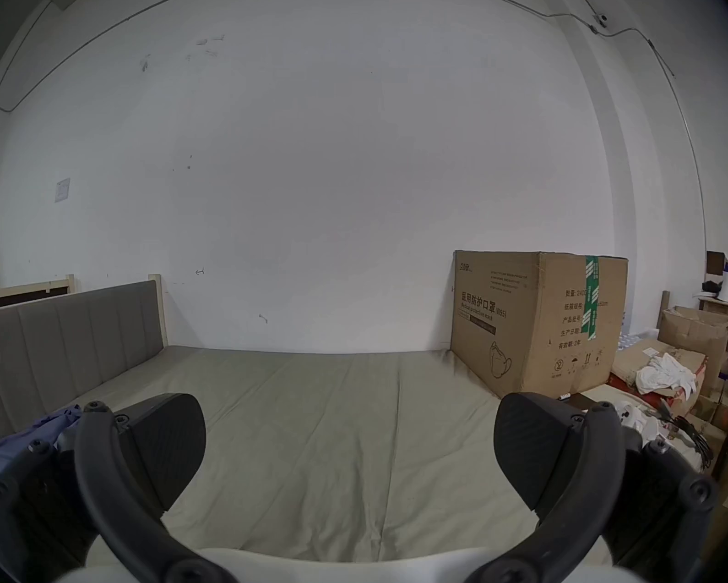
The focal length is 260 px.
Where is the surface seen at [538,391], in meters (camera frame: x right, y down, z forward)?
(0.564, 0.328, 0.687)

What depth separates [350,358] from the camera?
1.161m

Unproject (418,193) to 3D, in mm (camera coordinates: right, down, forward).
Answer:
(263, -459, 1153)

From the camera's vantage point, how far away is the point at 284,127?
1044mm

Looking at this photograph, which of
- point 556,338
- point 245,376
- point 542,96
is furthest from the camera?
point 542,96

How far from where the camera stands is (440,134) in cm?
111.5

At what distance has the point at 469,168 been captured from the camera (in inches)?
45.40

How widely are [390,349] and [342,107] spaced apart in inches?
47.70

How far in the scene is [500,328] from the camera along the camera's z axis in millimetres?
830

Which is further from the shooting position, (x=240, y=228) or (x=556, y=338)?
(x=240, y=228)

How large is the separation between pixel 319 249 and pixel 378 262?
0.902 feet

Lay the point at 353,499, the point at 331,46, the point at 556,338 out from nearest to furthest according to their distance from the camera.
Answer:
the point at 353,499 < the point at 556,338 < the point at 331,46

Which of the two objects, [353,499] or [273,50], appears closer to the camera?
[353,499]

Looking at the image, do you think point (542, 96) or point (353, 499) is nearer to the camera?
point (353, 499)

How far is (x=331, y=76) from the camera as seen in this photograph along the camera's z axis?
3.341 ft

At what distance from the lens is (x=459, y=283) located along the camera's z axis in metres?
1.191

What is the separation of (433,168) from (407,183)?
0.161 metres

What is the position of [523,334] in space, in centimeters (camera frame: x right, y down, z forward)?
(49.0, 13.7, 70.4)

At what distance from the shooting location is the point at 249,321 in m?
1.169

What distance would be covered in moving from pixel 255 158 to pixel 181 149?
0.461 metres

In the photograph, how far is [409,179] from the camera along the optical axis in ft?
3.737

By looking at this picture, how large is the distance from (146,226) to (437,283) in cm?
155.8

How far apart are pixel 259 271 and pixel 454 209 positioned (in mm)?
977
